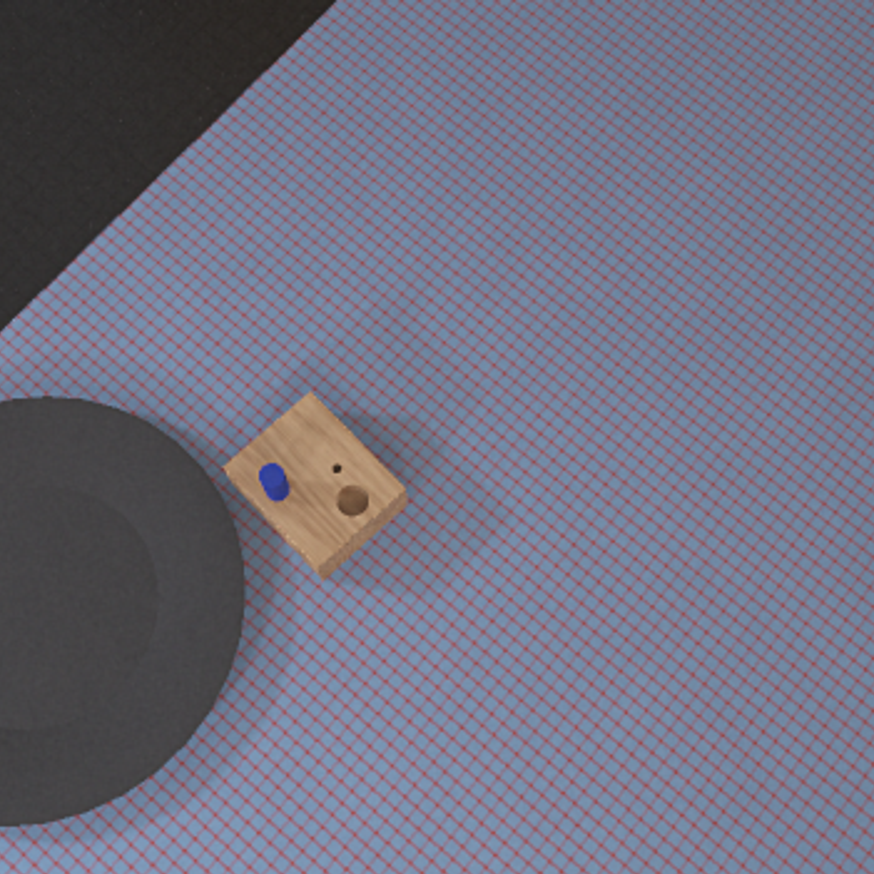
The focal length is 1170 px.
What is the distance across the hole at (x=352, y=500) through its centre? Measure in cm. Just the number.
1.8
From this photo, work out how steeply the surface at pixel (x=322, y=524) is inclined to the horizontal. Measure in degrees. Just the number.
0
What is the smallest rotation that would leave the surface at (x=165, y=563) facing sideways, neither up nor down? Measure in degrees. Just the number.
73
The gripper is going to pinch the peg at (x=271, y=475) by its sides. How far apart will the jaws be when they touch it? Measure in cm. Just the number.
1.4
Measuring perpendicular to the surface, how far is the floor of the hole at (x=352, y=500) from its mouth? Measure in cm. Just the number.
1.2
